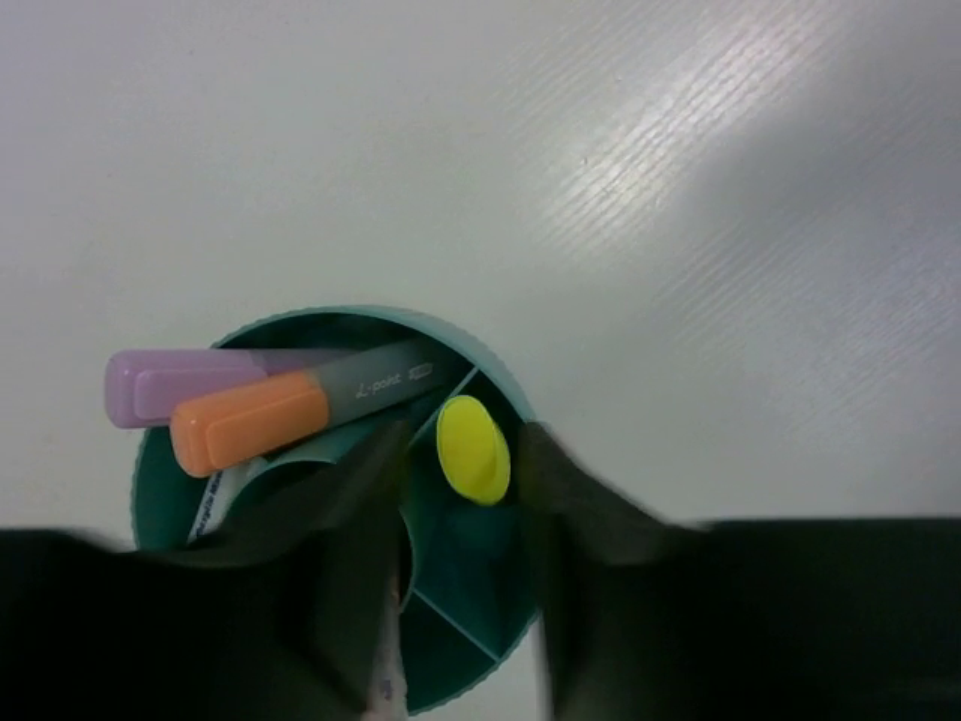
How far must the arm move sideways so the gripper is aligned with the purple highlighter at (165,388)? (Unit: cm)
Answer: About 8.2 cm left.
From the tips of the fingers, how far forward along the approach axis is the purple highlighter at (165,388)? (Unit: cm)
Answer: Estimated 1.7 cm.
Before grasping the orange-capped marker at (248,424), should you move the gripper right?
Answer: no
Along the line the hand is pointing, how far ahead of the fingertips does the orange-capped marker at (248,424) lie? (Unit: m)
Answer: Roughly 0.012 m.
